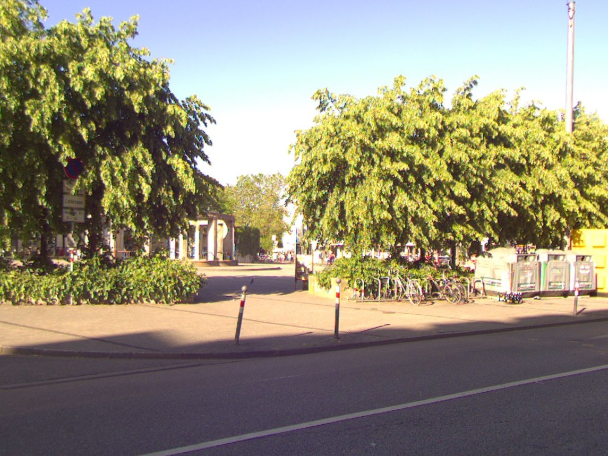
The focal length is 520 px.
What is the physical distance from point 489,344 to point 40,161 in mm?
10648

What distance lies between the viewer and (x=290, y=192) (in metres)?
17.7

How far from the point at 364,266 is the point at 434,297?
2395mm

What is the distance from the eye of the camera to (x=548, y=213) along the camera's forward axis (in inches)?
761

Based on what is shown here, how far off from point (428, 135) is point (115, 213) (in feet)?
31.6

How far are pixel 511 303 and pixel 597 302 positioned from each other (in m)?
3.20

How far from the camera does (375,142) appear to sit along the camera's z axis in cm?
1597

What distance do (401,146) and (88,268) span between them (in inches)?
368

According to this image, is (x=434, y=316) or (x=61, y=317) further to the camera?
(x=434, y=316)

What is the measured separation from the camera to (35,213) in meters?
15.2

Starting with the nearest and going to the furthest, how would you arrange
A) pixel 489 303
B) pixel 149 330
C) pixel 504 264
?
pixel 149 330
pixel 489 303
pixel 504 264

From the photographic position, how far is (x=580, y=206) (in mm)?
21303

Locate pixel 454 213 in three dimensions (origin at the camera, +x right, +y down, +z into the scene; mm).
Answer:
(4890, -452, 17588)

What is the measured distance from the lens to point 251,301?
1397 centimetres

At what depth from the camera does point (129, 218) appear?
43.9ft

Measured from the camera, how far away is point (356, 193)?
16.1m

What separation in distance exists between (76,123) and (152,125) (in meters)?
2.32

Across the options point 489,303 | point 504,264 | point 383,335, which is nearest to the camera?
point 383,335

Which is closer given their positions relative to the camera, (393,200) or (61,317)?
(61,317)

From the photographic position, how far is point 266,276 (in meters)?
23.7

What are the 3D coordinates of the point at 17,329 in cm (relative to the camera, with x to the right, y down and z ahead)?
(-503, 172, 879)

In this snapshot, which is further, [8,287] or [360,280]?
[360,280]

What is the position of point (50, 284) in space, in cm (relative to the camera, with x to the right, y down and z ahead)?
(-640, 136, 1274)
